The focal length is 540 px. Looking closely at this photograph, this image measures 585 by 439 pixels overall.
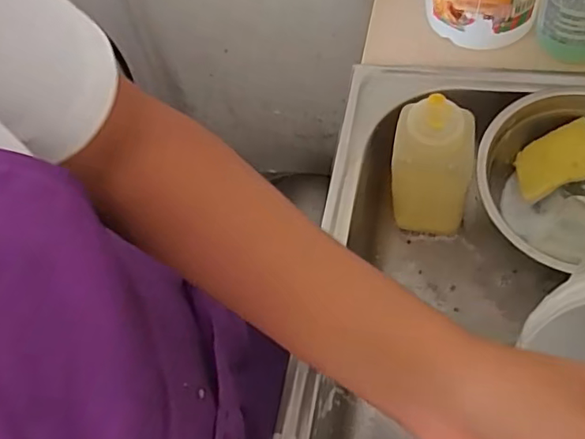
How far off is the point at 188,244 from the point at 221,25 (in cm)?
71.6

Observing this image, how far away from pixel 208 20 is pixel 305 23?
0.547 feet

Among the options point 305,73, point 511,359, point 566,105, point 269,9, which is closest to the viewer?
point 511,359

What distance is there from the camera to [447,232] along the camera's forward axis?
61.5 cm

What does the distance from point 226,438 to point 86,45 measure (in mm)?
297

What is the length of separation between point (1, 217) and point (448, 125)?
1.136ft

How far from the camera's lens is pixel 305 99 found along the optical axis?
1072 millimetres

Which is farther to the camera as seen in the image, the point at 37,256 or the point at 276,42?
the point at 276,42

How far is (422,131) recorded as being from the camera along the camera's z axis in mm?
479

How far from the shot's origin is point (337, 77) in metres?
0.984

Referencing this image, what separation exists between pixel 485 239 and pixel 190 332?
341mm

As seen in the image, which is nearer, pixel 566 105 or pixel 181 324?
pixel 181 324

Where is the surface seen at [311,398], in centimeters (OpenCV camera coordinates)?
(2.0, 14.0, 47.6)

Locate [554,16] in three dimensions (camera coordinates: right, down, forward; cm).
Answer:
(27.9, -21.5, 51.7)

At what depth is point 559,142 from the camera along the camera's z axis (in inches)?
22.74

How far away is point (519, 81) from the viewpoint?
1.856ft

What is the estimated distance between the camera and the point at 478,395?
0.776 ft

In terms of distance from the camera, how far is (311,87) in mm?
1029

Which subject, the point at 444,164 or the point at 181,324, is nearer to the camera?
the point at 181,324

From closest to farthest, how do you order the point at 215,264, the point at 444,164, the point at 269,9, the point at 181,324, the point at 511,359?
1. the point at 511,359
2. the point at 215,264
3. the point at 181,324
4. the point at 444,164
5. the point at 269,9

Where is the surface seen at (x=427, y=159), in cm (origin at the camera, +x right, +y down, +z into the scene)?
(12.5, -5.6, 49.0)

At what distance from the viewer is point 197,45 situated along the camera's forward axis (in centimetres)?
98.7

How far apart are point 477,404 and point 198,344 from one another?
0.871ft
